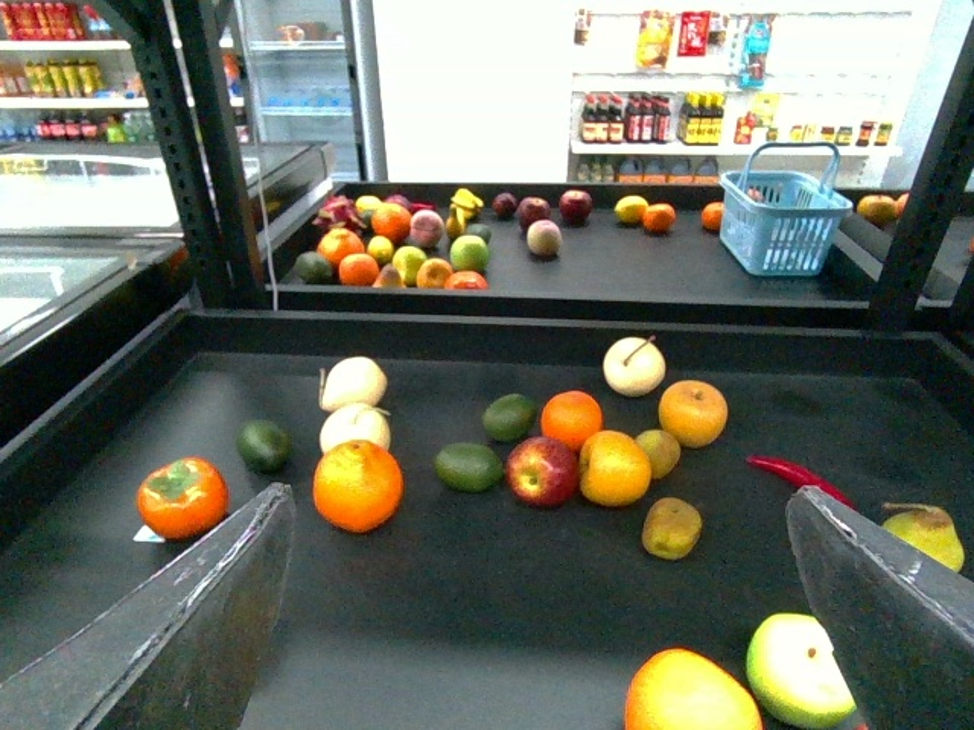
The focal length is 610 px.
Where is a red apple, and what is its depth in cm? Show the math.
Pixel: (541, 470)
Endpoints: (506, 472), (577, 472)
Apparent size = 577 − 506 = 71 px
Real size ≈ 8.0 cm
Depth = focal length × real size / apparent size = 610 × 8.0 / 71 = 68.7 cm
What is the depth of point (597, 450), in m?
0.687
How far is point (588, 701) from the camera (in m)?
0.504
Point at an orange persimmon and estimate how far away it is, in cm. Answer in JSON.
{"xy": [184, 493], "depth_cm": 63.1}
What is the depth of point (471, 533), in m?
0.663
